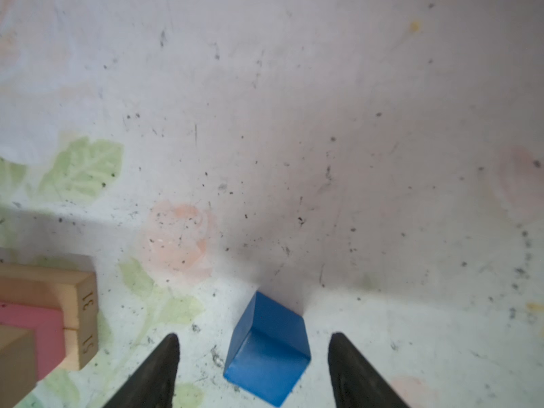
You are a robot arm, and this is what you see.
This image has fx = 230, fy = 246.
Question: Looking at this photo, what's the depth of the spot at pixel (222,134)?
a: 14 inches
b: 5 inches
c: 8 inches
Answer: b

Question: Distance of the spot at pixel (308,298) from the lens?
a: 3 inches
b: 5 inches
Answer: b

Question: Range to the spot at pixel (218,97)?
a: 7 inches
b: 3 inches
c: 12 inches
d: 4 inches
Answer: d

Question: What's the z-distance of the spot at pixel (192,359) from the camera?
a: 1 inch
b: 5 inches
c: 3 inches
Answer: b

